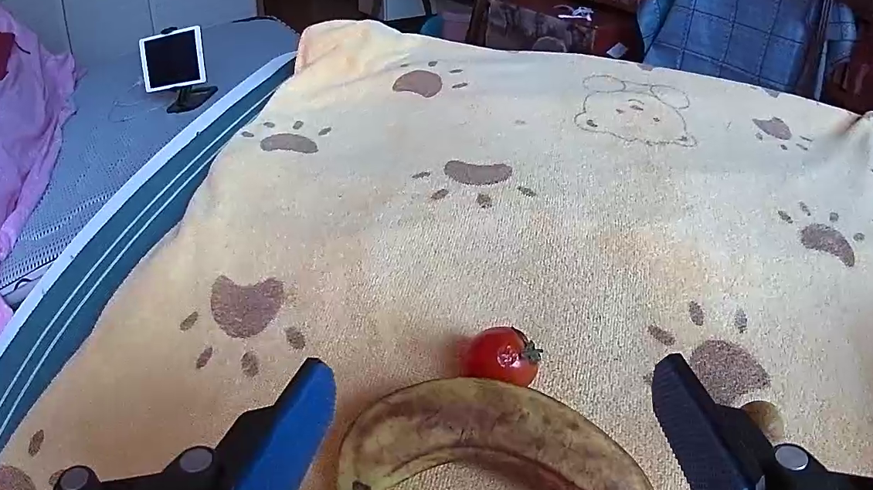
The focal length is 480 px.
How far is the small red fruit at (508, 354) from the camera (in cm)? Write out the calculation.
Physical size ≈ 2.8 cm
Opposite edges: (467, 348), (538, 360)
Apparent size = sqrt((538 - 467)^2 + (360 - 348)^2) = 72 px
Distance from the camera = focal length * physical size / apparent size = 480 * 2.8 / 72 = 18.7 cm
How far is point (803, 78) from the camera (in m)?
1.016
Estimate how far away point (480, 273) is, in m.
0.234
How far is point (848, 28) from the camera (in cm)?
87.4
